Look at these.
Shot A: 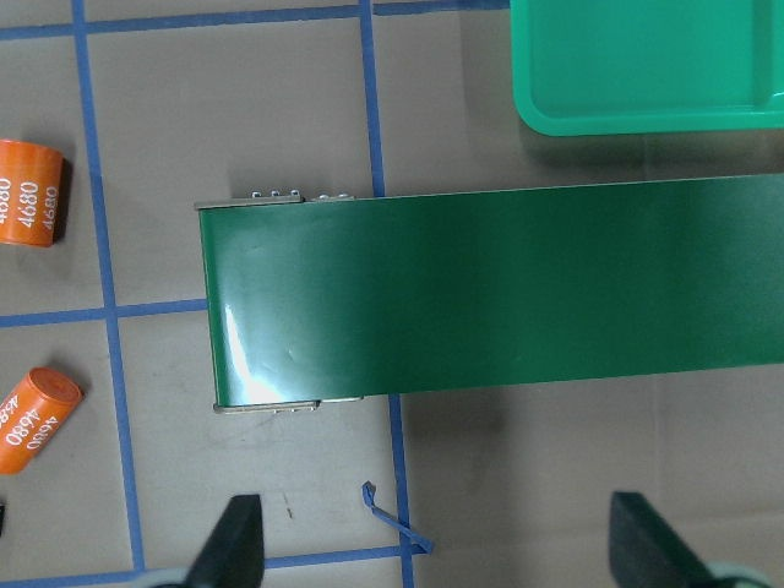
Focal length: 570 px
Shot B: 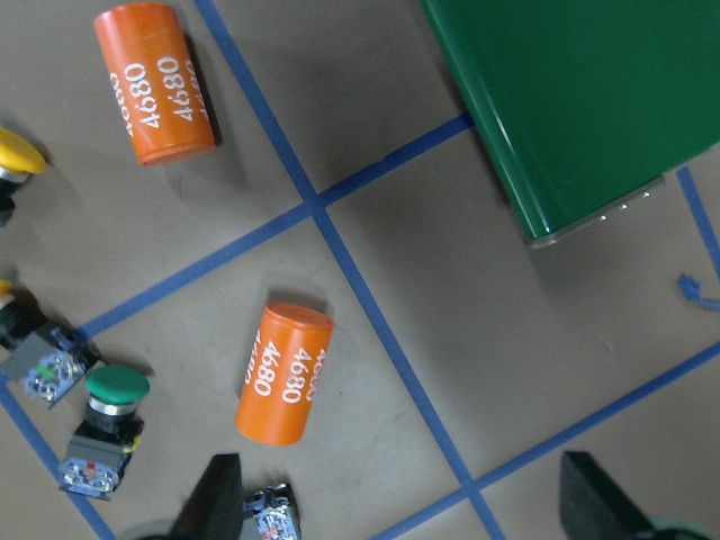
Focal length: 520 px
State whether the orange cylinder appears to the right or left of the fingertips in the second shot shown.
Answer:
left
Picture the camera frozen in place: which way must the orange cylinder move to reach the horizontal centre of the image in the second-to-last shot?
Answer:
right
